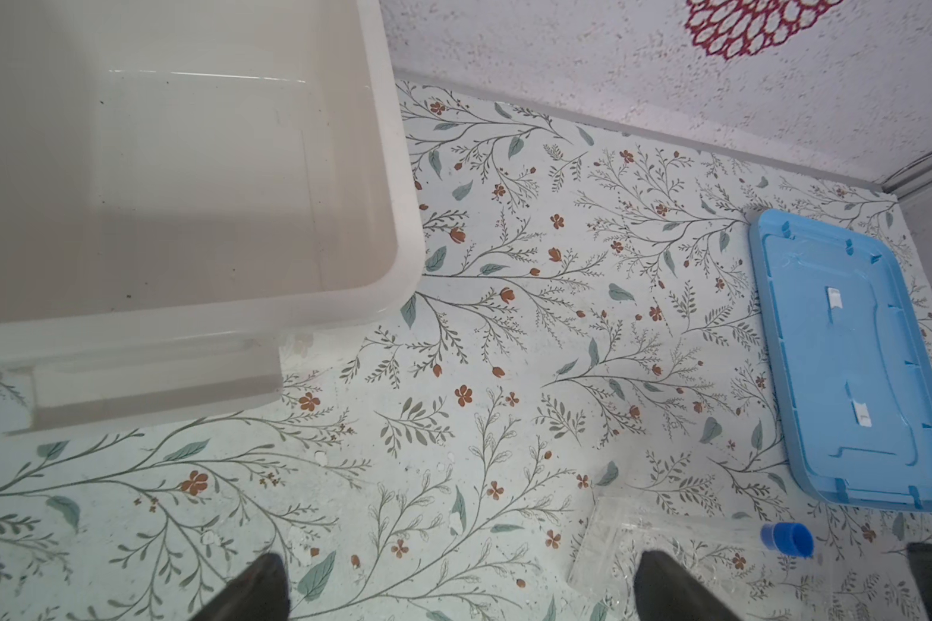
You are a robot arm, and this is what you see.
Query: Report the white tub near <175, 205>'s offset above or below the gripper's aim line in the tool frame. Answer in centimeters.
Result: up by 3.6
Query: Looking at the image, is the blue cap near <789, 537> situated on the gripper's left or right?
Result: right
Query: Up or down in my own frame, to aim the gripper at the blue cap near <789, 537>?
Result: down
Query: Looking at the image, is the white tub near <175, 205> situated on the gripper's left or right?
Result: left
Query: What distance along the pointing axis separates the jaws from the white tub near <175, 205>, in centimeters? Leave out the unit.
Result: 29.1
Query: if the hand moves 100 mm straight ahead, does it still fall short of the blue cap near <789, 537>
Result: no
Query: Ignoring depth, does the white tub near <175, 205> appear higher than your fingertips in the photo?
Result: yes
